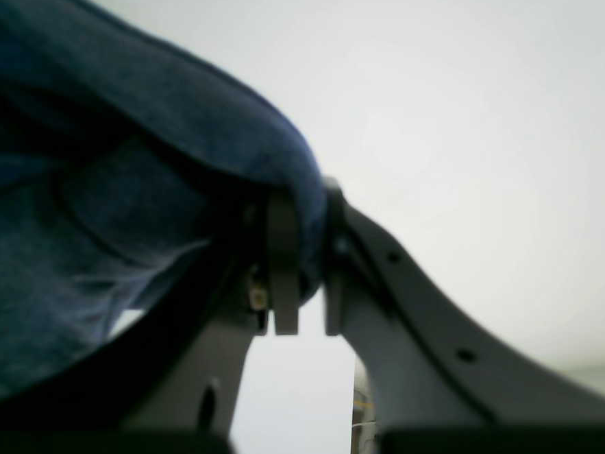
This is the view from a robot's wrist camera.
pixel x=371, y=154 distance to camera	62 centimetres
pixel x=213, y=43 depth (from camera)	52 centimetres
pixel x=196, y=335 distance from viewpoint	6 centimetres
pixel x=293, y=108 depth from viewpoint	58 centimetres
